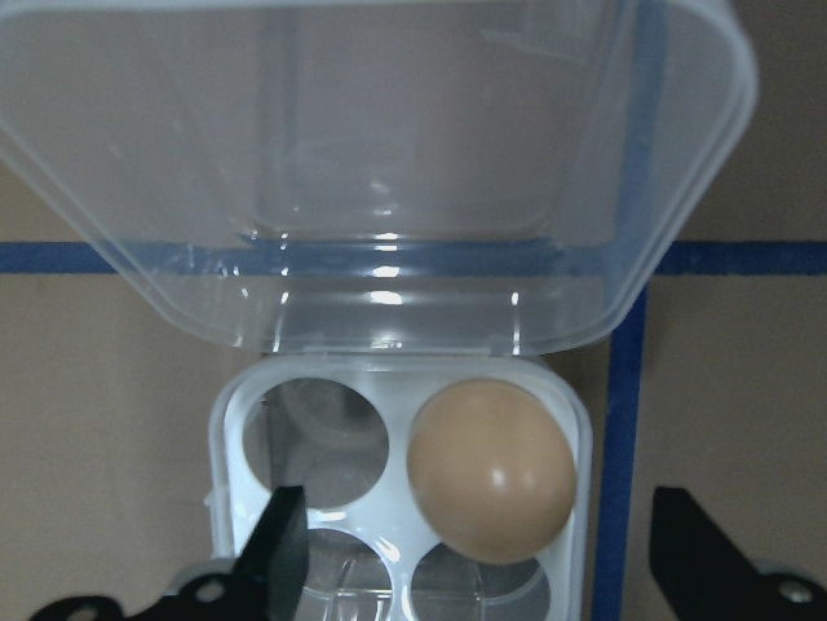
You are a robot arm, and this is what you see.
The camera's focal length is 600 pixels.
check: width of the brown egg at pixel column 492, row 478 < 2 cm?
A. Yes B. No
B. No

